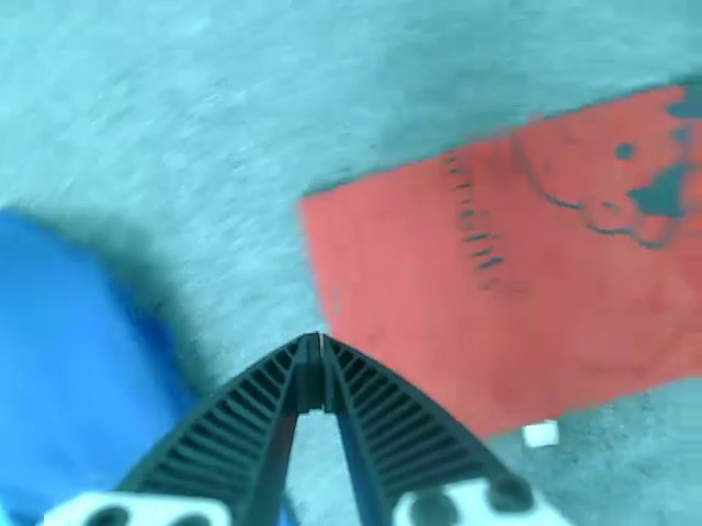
Prompt: Please estimate how far the red shirt @ <527, 275> lies from the spot at <612, 43>. I need it in metres.
Response: 0.126 meters

Prompt: The spot at <421, 214> from the spot at <176, 467>, distance? I need it in metres.
Response: 0.204 meters

Prompt: What depth does the camera see the red shirt @ <527, 275> at? I need it in metres.
Response: 0.260 meters

